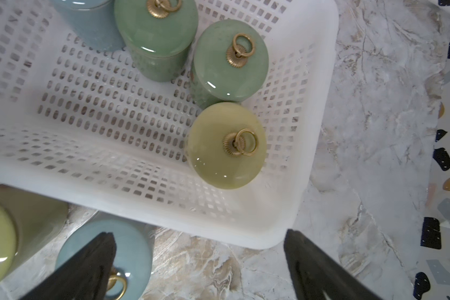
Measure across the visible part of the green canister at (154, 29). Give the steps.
Real span: about 7.2 cm
Opposite edges: (118, 29), (196, 29)
Span in the image = 196 - 118 = 78 px
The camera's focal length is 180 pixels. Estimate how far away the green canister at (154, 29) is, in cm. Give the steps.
Depth = focal length * real span / span in the image = 180 * 7.2 / 78 = 16.6 cm
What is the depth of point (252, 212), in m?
0.192
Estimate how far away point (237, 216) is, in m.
0.183
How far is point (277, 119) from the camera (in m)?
0.221
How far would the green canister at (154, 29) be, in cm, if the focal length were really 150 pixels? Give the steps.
Depth = focal length * real span / span in the image = 150 * 7.2 / 78 = 13.8 cm
